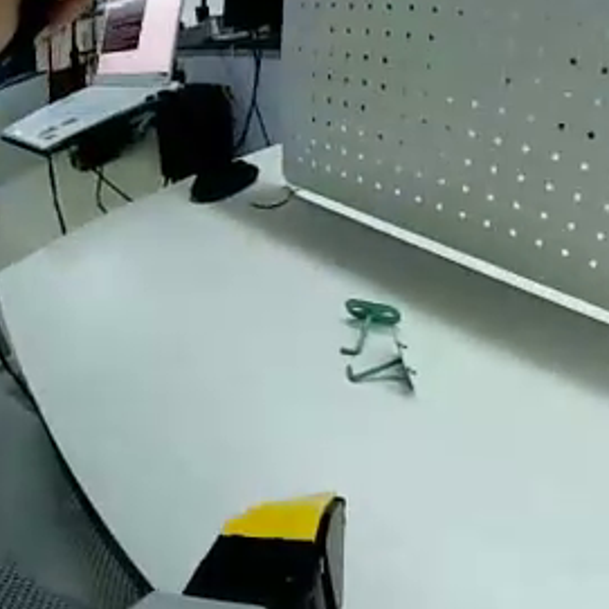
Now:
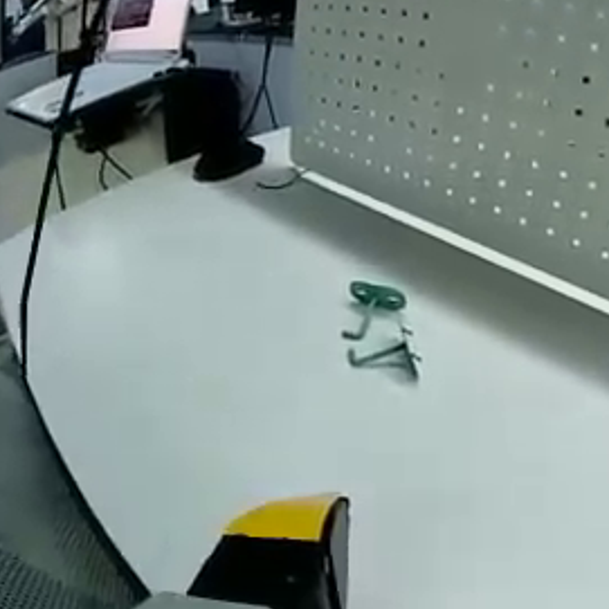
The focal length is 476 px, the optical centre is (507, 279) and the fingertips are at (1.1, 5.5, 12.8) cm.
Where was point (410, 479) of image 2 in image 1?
[409, 485]
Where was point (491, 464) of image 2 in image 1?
[487, 470]
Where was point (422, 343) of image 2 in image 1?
[418, 357]
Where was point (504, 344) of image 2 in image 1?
[498, 355]
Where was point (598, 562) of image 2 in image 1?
[595, 562]
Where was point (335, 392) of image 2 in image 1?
[333, 404]
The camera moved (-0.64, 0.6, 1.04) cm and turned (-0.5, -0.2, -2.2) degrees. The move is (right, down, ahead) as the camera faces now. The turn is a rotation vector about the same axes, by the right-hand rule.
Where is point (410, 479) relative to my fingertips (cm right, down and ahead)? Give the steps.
In image 1: (409, 485)
Lens distortion: too large to triangulate
Estimated depth ≈ 23.3 cm
Right of the camera ≈ -5.2 cm
Down from the camera ≈ 10.7 cm
Offset = (right, down, depth) - fingertips = (-5.2, 10.7, 23.3) - (1.1, 5.5, 12.8) = (-6.3, 5.2, 10.5) cm
Is that point where the fingertips would close? no
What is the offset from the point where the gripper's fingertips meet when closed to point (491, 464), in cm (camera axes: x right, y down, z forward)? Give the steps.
In image 1: (487, 470)
Lens distortion: small
Without the rotation = (487, 470) rotated by (0.5, 0.2, 2.2) degrees = (482, 464)
Disparity in x = 482 - 491 = -9 px, too small to triangulate
Estimated depth ≈ 25.2 cm
Right of the camera ≈ -0.9 cm
Down from the camera ≈ 10.4 cm
Offset = (right, down, depth) - fingertips = (-0.9, 10.4, 25.2) - (1.1, 5.5, 12.8) = (-2.0, 4.9, 12.4) cm
Is that point where the fingertips would close? no
